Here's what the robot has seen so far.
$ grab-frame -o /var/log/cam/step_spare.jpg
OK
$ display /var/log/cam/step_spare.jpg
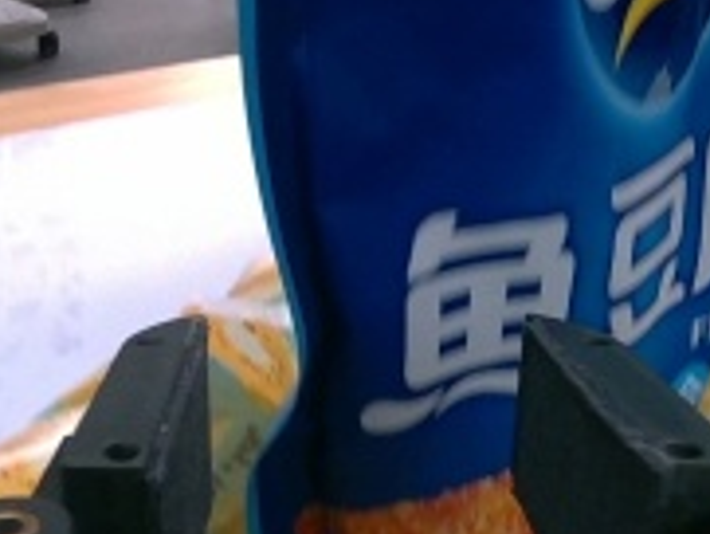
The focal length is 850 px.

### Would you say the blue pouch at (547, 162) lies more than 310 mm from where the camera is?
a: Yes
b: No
b

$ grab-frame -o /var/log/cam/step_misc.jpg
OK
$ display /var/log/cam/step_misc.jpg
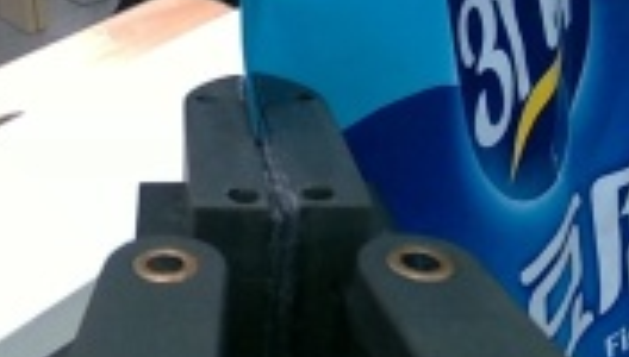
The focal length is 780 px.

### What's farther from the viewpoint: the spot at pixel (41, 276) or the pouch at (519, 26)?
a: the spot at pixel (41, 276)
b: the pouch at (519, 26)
a

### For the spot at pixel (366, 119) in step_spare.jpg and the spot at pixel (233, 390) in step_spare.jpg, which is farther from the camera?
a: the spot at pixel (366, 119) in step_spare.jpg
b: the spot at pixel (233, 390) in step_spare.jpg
b

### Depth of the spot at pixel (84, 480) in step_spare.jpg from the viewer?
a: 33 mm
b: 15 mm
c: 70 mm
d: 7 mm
c

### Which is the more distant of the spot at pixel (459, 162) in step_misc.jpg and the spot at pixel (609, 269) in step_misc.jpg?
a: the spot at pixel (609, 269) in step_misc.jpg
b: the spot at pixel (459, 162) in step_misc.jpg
a

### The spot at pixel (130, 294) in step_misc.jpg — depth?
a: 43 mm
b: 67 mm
b

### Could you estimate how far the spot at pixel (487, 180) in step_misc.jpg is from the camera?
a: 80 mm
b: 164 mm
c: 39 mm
b

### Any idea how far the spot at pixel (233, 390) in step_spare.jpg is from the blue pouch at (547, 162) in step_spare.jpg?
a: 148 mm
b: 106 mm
b

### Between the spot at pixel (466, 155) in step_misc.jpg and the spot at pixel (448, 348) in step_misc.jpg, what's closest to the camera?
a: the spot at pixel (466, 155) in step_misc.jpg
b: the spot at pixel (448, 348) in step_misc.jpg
b

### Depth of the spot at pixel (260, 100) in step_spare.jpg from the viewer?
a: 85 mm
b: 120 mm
b

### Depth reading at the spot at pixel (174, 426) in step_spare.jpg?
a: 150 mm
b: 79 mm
b

